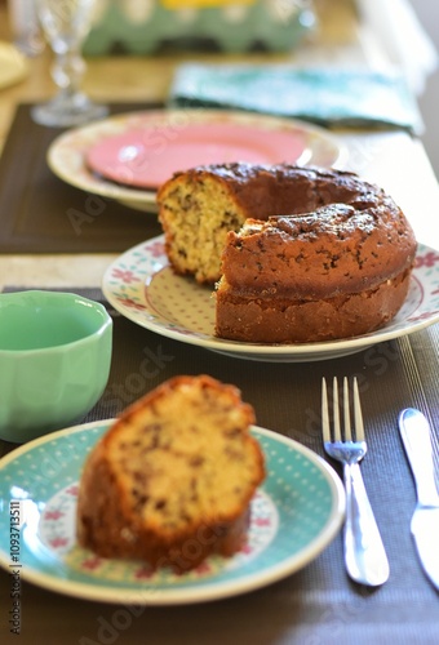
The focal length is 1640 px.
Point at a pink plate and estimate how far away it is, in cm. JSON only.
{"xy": [191, 151], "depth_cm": 153.2}
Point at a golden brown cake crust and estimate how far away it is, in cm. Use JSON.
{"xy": [258, 199], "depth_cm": 126.4}
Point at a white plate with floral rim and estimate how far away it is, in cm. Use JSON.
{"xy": [177, 139], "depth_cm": 155.8}
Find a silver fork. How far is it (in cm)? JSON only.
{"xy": [358, 501], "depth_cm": 100.5}
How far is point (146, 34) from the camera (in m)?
1.902
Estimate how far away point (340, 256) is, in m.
1.151
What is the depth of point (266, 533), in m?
0.964
